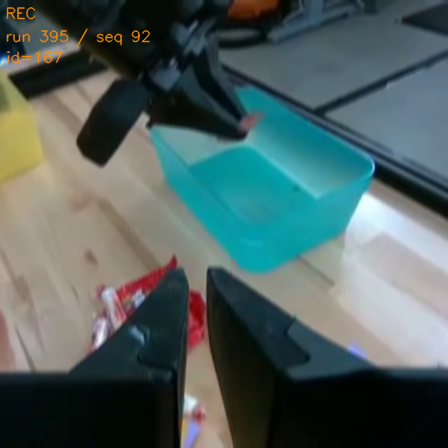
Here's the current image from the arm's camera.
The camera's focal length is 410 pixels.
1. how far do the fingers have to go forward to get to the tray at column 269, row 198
28.8 centimeters
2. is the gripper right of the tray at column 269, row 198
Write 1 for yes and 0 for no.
0
